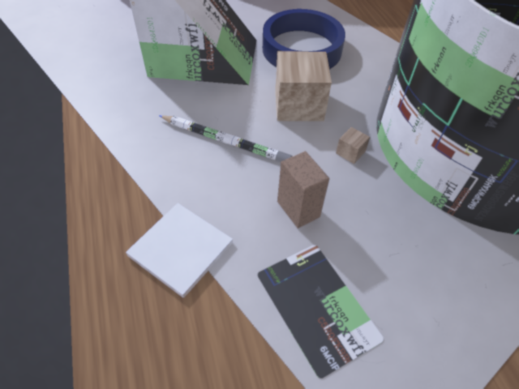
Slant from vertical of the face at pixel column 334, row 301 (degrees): 90
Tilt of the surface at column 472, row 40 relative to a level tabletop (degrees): 90
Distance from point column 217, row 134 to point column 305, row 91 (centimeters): 9.0
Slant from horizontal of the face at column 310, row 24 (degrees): 90
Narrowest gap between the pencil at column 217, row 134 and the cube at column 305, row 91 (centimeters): 4.2
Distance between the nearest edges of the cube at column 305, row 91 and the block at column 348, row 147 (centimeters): 3.4
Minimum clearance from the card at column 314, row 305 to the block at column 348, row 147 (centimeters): 9.5
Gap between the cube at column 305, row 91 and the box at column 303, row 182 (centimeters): 8.8
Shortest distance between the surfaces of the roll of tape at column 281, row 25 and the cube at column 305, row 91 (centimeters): 2.6
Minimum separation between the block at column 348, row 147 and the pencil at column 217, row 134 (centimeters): 4.2
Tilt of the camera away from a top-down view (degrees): 37
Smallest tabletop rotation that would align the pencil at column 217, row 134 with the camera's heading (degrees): 68
